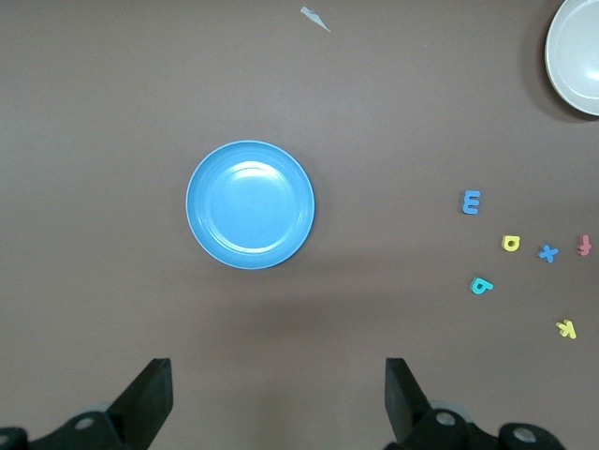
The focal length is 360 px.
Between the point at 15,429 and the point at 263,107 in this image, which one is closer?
the point at 15,429

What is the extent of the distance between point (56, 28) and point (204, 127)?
0.264m

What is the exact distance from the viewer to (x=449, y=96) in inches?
21.78

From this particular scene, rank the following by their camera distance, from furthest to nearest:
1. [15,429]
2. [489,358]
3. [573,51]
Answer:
[489,358] > [573,51] > [15,429]

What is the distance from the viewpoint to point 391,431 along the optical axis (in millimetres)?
629

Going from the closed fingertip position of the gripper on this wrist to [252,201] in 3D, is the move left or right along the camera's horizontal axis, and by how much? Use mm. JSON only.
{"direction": "left", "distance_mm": 69}

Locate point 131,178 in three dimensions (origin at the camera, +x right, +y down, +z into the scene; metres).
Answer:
(-0.272, -0.080, 0.575)

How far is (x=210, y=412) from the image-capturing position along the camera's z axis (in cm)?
62.8

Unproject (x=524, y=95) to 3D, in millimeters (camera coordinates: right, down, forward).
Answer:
(341, -206, 552)

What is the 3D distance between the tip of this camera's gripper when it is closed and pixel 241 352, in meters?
0.480

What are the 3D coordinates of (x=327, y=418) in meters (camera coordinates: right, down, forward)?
(0.043, 0.329, 0.627)

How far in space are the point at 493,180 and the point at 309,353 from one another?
0.411 metres

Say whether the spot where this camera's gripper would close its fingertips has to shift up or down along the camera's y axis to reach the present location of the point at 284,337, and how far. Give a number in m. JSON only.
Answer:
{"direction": "down", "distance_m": 0.120}

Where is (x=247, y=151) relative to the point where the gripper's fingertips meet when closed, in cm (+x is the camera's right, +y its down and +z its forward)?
(-7.4, -18.2, 39.3)

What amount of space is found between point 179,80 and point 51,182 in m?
0.265

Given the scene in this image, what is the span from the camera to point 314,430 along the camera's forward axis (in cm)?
63.1

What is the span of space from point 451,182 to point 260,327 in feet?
1.275

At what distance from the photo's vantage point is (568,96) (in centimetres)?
53.5

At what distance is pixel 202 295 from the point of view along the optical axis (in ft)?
1.967

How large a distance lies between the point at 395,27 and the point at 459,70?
117mm

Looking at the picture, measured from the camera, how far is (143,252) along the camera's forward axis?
591 mm

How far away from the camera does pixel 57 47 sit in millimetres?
549

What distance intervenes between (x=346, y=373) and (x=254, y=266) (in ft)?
0.802

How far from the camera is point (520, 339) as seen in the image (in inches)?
23.81

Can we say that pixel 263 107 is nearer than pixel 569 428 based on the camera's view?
Yes

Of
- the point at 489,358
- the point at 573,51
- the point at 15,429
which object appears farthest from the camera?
the point at 489,358
